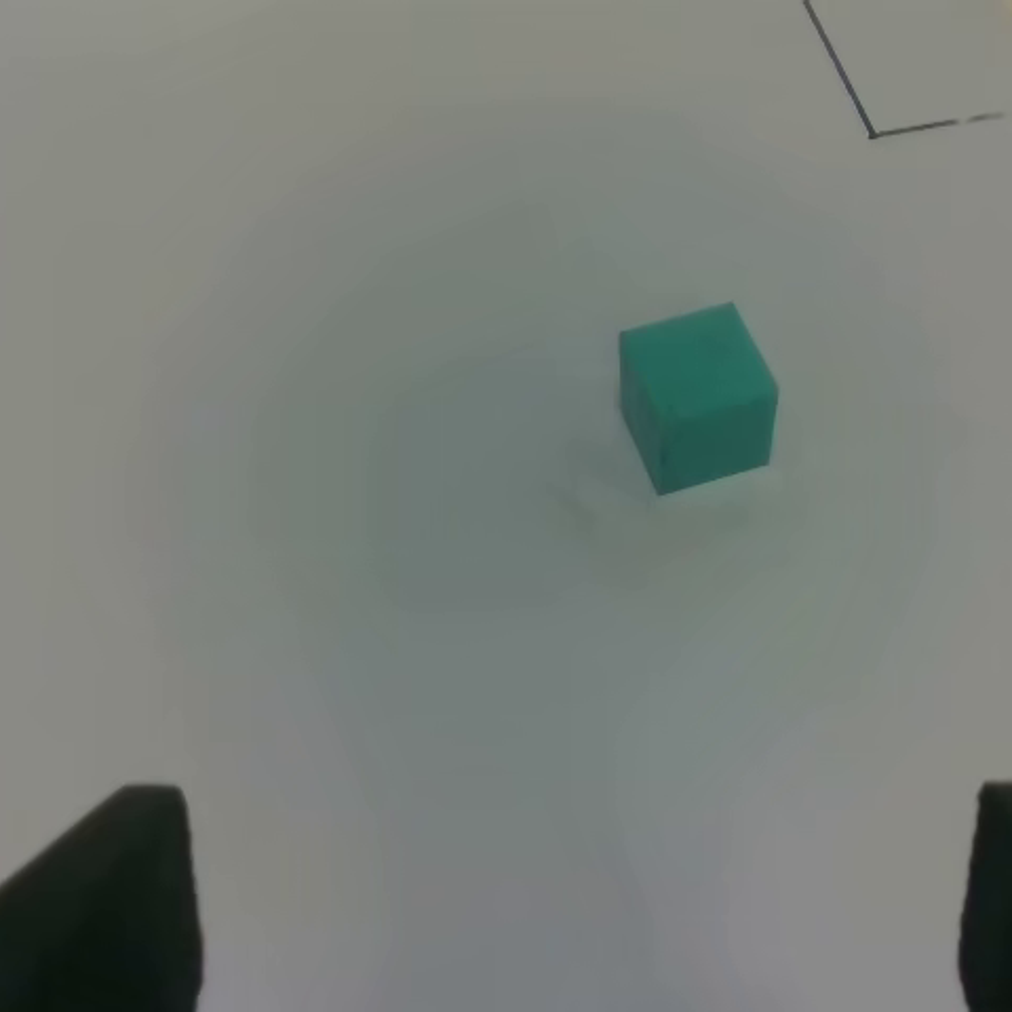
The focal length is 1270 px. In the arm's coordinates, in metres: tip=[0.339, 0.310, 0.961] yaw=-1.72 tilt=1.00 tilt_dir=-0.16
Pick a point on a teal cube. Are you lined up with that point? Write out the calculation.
Teal cube: pixel (698, 395)
Spot straight below the gripper: below the picture
Gap right in the picture ≈ 0.046 m
Gap up in the picture ≈ 0.205 m
Picture right, in the arm's axes = (cos(yaw), sin(yaw)) = (cos(-1.72), sin(-1.72)) = (-0.149, -0.989)
Picture up, in the arm's axes = (-sin(yaw), cos(yaw)) = (0.989, -0.149)
Move = gap right * picture right + gap up * picture up = 0.046 * (-0.149, -0.989) + 0.205 * (0.989, -0.149) = (0.196, -0.076) m
Target = tip + move = (0.339, 0.310) + (0.196, -0.076) = (0.535, 0.234) m
Length of the move = sqrt(0.196^2 + (-0.076)^2) = 0.210 m
Lined up (within 0.02 m)? 0.210 >= 0.02, so no
